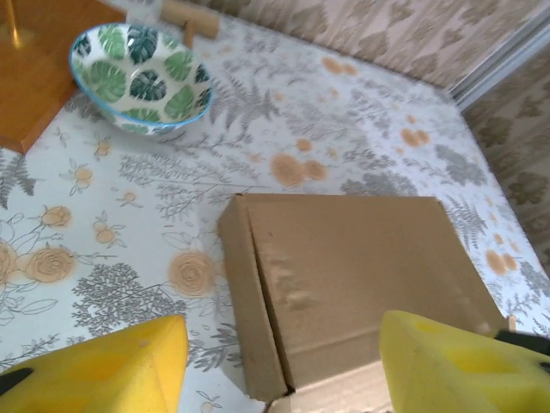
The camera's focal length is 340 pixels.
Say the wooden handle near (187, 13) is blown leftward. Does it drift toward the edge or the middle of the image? the edge
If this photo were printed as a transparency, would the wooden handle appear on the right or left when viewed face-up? left
